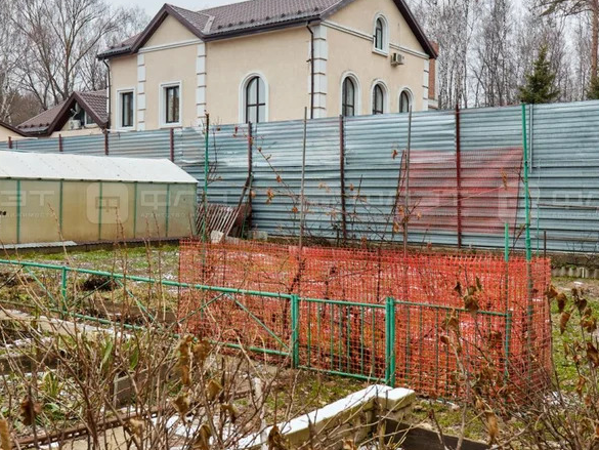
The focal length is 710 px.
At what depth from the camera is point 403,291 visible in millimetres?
7032

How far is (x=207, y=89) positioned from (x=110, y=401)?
24096 mm

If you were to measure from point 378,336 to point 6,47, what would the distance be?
50.6 metres

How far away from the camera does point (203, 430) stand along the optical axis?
2.45 meters

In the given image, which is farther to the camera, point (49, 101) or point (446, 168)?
point (49, 101)

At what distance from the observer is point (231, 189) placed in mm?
21469

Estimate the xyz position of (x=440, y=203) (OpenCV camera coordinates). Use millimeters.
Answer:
(3445, -530, 17551)

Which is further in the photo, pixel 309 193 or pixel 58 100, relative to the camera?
pixel 58 100

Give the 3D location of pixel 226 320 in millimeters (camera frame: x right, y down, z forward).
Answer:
(-708, 923, 6941)

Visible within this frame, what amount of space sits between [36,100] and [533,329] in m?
53.6

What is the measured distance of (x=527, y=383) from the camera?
3855 mm

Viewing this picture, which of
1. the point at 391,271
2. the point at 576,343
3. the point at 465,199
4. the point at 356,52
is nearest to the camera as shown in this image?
the point at 576,343

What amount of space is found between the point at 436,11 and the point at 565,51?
8.83 m

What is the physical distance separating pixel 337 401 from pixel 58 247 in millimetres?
13598

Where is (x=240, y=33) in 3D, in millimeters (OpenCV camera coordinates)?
(-2134, -6868, 25346)

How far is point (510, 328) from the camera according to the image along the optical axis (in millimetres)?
5645

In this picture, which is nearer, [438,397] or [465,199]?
[438,397]

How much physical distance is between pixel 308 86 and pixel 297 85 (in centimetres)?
45

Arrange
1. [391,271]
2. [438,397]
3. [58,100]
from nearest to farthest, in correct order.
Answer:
[438,397], [391,271], [58,100]

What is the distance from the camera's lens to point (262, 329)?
734 centimetres

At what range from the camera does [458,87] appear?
37.7 meters

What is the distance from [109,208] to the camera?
1872cm

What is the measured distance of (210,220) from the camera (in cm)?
2081
